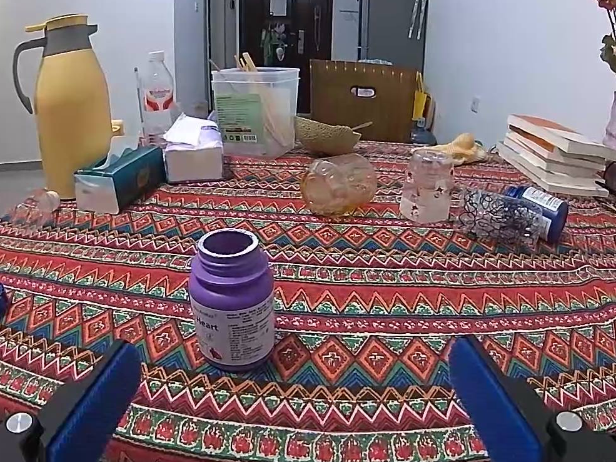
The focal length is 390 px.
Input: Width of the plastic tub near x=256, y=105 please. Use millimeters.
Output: 157 millimeters
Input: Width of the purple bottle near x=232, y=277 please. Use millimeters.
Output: 58 millimeters
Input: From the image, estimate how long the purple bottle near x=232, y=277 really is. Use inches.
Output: 4.2 inches
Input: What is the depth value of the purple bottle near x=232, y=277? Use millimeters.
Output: 251 millimeters
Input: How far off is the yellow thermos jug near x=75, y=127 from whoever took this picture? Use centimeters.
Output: 53.5 centimeters
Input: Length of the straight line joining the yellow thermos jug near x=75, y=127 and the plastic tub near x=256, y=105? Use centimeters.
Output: 34.0 centimeters
